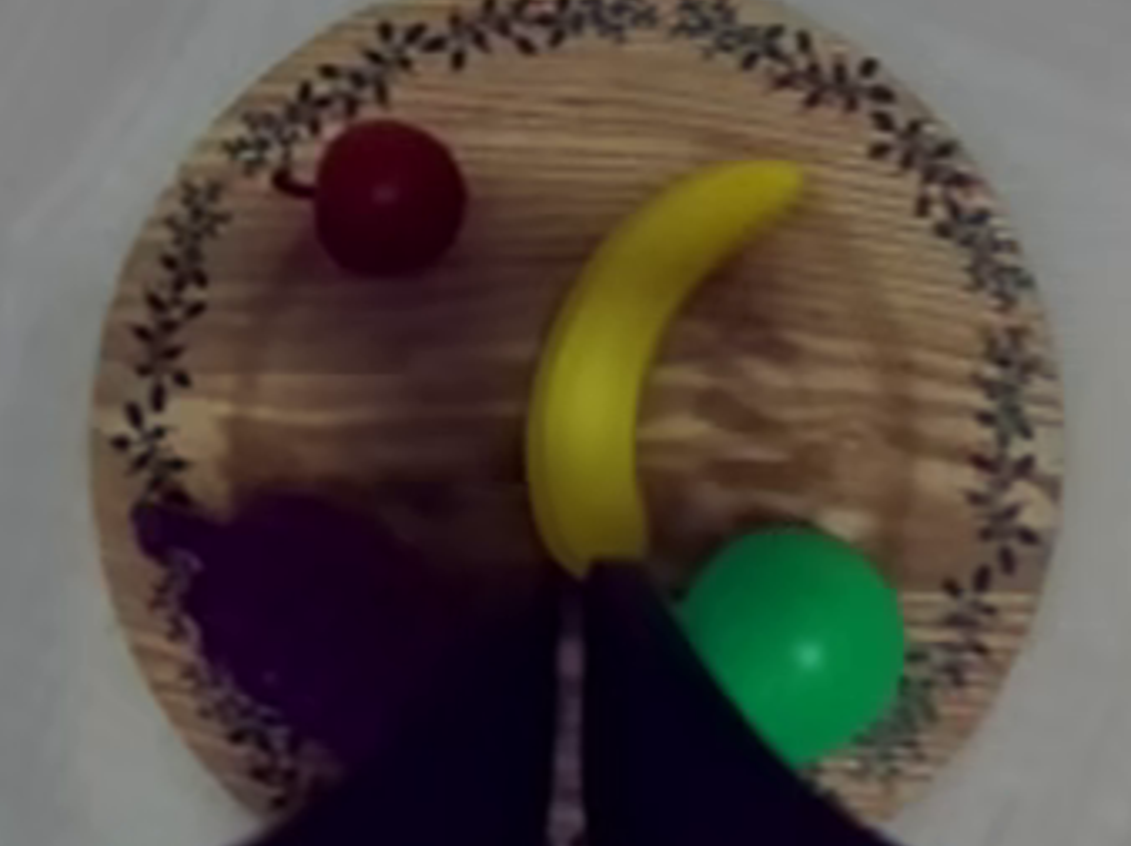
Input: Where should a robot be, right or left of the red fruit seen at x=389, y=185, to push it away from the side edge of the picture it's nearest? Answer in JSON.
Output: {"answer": "left"}
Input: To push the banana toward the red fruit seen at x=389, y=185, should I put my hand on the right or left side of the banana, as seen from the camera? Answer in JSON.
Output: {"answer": "right"}
